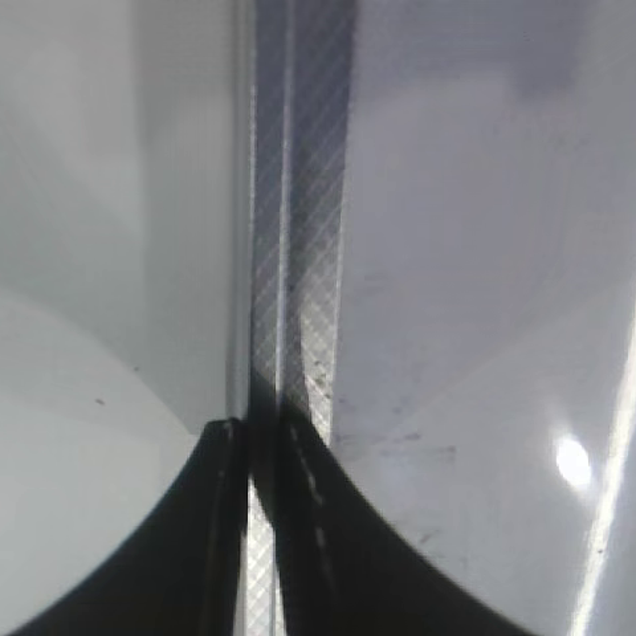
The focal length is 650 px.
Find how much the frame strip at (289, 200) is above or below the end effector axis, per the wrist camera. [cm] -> Up 5.1 centimeters.
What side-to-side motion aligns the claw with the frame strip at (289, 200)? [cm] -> Right 0.4 centimeters.
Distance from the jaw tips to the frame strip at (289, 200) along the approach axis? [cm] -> 1.0 centimeters.
